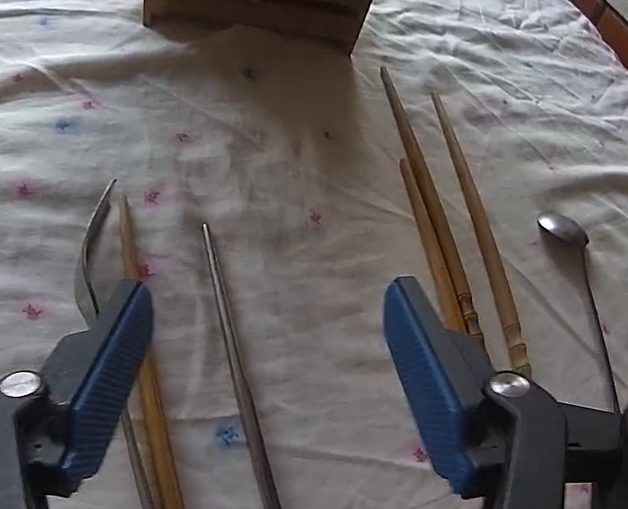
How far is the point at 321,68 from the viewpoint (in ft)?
0.98

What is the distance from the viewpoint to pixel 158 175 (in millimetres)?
221

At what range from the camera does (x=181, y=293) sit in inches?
7.70

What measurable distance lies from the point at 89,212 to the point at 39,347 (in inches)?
2.53

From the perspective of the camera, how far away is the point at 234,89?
10.50 inches

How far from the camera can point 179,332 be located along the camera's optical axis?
187 millimetres

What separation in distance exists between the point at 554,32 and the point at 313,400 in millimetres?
444

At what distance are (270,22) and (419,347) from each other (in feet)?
0.85

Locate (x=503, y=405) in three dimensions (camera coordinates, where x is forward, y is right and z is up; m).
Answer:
(0.078, 0.031, -0.026)

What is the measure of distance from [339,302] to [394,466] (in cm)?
7.3

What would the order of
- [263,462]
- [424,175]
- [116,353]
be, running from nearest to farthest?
[116,353]
[263,462]
[424,175]

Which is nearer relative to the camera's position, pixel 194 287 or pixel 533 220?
pixel 194 287

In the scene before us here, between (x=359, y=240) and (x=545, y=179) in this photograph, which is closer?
(x=359, y=240)

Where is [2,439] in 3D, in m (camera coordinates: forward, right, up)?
(0.061, -0.044, -0.030)

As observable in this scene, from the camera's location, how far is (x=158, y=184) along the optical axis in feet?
0.72

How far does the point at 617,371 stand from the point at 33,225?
29.2cm

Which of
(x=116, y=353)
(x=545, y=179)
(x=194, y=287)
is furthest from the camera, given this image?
(x=545, y=179)

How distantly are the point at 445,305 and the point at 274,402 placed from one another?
3.55 inches

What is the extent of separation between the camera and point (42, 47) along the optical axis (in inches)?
9.58

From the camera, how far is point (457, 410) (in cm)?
7.9

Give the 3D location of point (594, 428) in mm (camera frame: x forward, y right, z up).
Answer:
(76, 49, -33)

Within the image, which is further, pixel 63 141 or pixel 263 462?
pixel 63 141

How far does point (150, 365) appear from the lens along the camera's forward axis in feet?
0.57
